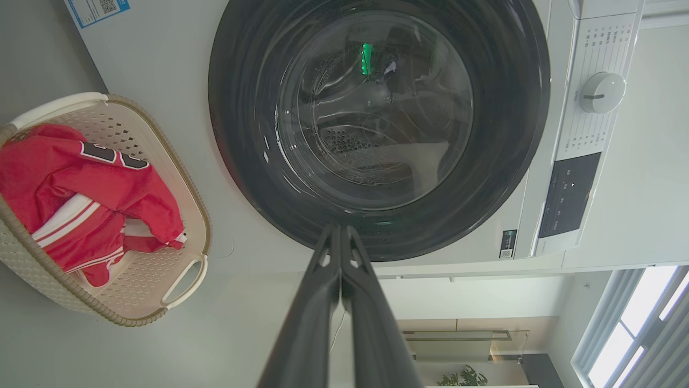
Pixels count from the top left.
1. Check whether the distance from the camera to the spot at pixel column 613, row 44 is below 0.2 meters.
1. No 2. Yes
1. No
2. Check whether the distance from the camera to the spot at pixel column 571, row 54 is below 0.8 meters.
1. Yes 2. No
1. Yes
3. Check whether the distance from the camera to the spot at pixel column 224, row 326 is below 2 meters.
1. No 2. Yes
2. Yes
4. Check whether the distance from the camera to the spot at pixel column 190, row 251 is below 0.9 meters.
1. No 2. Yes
2. Yes
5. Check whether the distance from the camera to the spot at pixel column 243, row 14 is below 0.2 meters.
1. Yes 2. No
2. No
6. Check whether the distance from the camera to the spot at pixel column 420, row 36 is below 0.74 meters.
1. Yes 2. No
1. Yes
